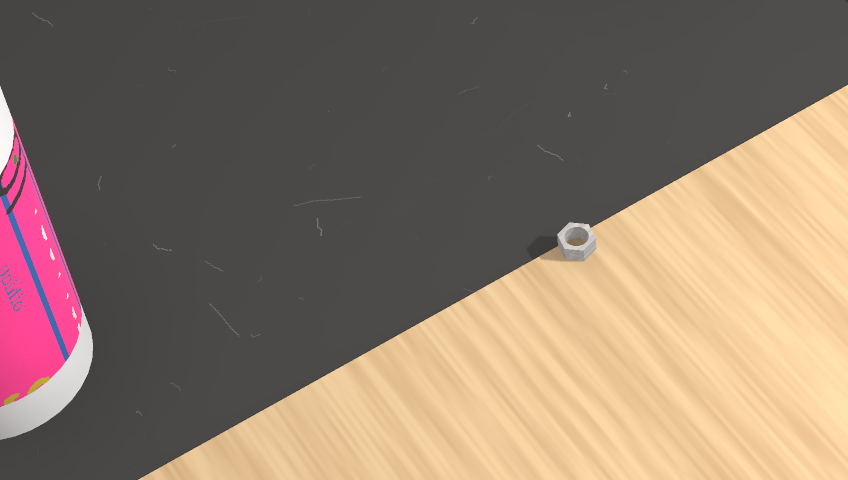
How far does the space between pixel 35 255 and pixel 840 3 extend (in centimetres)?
26.6

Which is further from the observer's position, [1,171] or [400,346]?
[400,346]

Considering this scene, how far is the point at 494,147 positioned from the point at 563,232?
0.044 meters

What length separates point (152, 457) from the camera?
57.3cm

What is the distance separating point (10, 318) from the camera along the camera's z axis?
21.55 inches

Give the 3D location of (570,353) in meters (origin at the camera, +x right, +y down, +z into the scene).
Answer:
(0.040, 0.031, 0.580)

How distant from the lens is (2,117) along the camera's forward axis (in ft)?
1.692

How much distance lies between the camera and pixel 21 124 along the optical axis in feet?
2.145

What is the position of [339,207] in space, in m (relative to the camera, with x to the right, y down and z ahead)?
(-0.025, -0.010, 0.621)

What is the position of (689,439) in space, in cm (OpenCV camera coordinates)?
(7.1, 5.3, 55.9)

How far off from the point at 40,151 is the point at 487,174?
138 mm

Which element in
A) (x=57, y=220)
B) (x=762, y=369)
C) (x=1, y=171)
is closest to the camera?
(x=1, y=171)

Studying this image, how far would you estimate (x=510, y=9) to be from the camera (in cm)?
66.5

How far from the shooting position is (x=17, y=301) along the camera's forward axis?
1.790 ft

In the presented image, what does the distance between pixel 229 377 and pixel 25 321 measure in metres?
0.063

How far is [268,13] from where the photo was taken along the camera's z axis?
674 mm

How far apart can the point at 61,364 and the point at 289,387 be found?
0.063 meters

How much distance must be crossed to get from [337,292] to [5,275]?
0.345 ft

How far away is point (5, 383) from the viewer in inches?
22.18

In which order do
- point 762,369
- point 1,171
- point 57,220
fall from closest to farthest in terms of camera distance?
point 1,171, point 762,369, point 57,220

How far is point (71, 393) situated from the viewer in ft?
1.922

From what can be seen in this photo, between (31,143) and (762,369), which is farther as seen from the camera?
(31,143)
